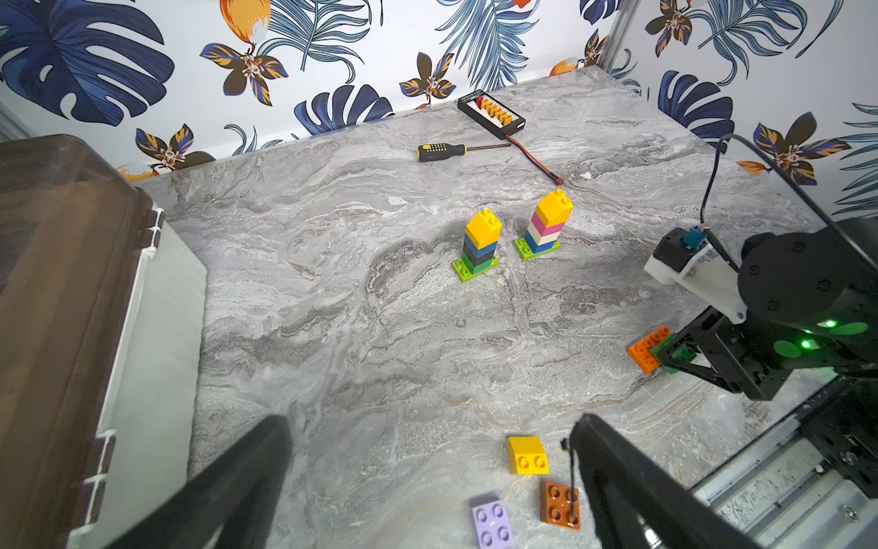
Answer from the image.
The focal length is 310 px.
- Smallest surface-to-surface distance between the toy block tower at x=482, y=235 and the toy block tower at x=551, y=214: 1.6 in
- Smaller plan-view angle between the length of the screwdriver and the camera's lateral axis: 5 deg
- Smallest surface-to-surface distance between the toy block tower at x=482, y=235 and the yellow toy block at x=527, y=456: 7.5 in
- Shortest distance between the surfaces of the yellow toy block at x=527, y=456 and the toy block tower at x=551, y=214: 9.1 in
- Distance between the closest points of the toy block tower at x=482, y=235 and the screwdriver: 8.6 in
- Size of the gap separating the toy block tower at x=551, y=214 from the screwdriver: 8.0 in
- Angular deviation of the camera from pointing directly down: 32 deg
